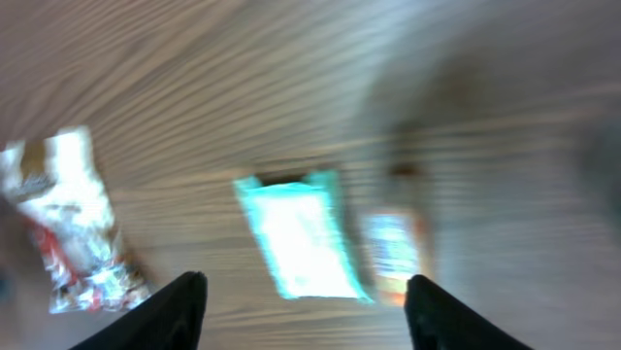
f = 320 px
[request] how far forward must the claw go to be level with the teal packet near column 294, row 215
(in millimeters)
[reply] 134mm.
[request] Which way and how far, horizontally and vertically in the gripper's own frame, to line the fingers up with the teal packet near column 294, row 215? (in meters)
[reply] Left 0.01m and down 0.06m.
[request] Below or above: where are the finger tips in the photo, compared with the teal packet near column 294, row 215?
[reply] Below.
